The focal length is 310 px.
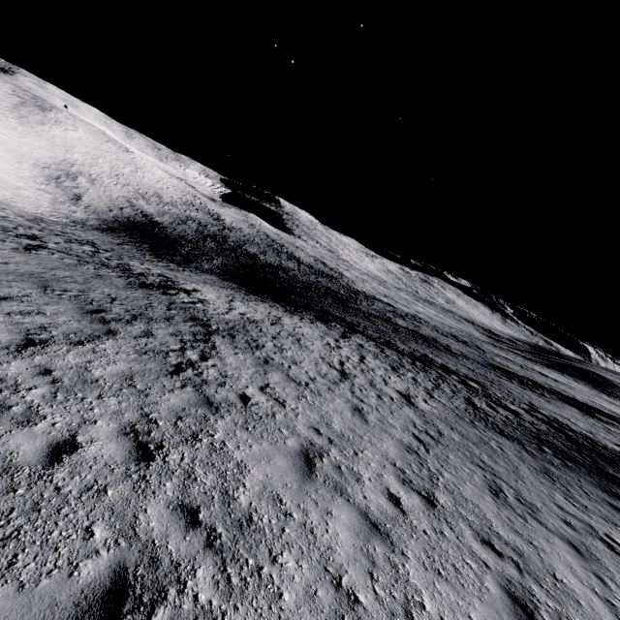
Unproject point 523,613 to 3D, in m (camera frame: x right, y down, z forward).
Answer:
(3.29, 4.68, 4.78)

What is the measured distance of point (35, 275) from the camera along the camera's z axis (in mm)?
11383

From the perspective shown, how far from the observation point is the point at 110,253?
33312 mm

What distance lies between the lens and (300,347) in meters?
16.2

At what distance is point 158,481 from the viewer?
4395mm

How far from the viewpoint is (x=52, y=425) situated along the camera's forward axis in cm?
463

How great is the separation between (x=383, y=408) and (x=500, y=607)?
6973 millimetres

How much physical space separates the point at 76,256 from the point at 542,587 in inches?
969

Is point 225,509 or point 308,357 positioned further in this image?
point 308,357

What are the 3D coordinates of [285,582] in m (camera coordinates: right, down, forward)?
(-0.30, 3.27, 3.72)

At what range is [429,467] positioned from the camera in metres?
8.36

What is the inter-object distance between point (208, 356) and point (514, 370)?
4242 centimetres

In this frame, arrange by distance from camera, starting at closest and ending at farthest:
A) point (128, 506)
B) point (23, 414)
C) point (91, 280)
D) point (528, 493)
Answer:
point (128, 506) → point (23, 414) → point (528, 493) → point (91, 280)

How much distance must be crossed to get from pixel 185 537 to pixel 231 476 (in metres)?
1.33

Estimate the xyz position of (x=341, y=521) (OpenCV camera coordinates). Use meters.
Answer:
(0.52, 3.48, 5.09)

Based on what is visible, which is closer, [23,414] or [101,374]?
[23,414]

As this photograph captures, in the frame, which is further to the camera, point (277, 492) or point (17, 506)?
point (277, 492)

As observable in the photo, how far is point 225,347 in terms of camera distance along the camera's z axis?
11.5 meters

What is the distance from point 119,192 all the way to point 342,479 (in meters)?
90.6

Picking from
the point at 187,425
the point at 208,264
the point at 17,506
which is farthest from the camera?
the point at 208,264

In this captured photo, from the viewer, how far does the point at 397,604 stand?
159 inches

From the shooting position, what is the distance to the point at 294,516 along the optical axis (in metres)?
4.77

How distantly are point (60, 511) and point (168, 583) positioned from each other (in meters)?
1.47
